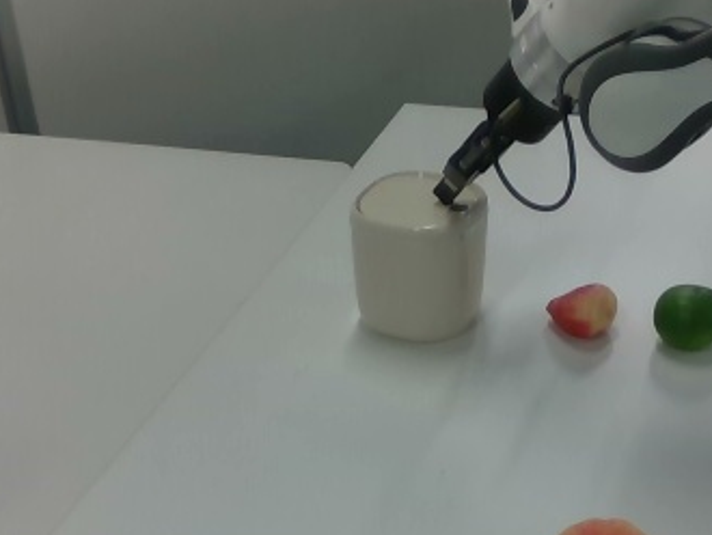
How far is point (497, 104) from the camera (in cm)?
121.2
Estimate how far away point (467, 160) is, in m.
1.24
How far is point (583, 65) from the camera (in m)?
1.14
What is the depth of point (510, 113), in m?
1.21
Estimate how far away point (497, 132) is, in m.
1.23
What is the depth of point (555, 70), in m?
1.15
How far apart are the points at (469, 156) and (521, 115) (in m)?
0.06
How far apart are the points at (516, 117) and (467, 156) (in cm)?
6.0
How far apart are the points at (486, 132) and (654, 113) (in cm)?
23.3
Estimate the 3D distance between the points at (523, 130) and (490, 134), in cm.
3.2
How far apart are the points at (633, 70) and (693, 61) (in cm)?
4.8
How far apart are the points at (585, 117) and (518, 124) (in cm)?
14.6
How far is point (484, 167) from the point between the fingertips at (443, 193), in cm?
7.5
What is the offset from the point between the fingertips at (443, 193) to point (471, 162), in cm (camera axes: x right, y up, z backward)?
1.8, 0.8, 10.2
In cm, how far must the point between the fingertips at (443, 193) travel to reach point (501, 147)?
10.5
